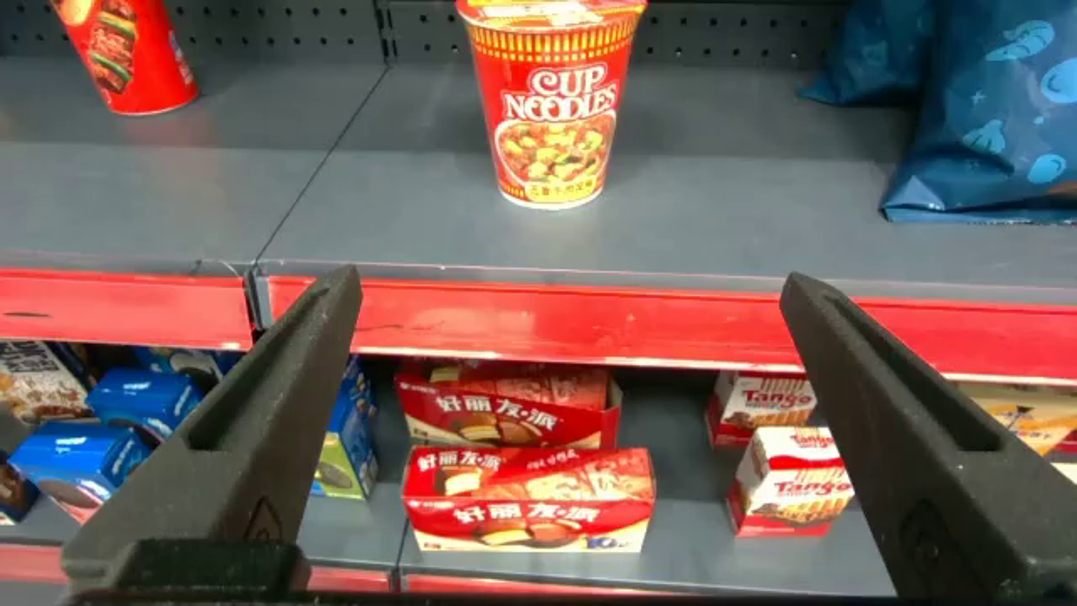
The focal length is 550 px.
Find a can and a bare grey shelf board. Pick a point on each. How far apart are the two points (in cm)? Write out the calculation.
Can: pixel (122, 34), depth ≈ 40.1 cm
Bare grey shelf board: pixel (737, 202), depth ≈ 33.3 cm
Offset across the image ≈ 44.6 cm
Depth offset = 40.1 − 33.3 = 6.8 cm
Distance = √(offset across the image² + depth offset²) = √(44.6² + 6.8²) = 45.1 cm
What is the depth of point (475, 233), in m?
0.32
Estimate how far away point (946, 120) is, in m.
0.31
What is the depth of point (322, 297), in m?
0.11
